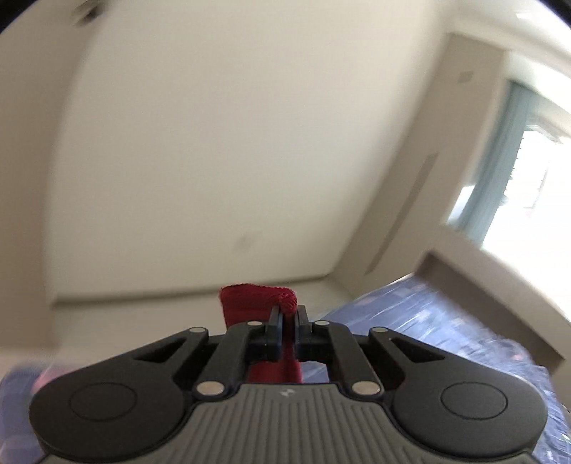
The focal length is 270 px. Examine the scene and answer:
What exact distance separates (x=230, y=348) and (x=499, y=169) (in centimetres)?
230.6

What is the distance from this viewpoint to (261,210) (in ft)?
4.028

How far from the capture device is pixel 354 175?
155.6 centimetres

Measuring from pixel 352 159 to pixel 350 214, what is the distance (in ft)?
1.429

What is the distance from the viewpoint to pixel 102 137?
610 millimetres

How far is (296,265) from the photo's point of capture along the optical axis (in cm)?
167.9

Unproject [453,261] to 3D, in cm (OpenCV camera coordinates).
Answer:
(105.5, 9.4, 146.9)

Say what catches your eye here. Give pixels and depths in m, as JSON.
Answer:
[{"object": "beige wall", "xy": [214, 143], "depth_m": 0.883}]

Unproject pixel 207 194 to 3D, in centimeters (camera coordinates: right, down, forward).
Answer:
(-31.7, -20.6, 99.4)

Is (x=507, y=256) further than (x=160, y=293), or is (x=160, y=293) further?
(x=507, y=256)

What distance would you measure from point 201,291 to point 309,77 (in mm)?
1119

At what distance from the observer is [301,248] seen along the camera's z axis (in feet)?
5.327

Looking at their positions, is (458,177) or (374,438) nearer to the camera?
(374,438)

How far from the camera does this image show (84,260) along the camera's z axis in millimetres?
765

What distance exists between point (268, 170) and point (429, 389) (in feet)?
3.734

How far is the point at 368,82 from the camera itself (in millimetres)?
1162

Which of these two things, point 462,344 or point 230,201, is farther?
point 230,201

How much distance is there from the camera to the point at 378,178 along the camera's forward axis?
174.2 cm
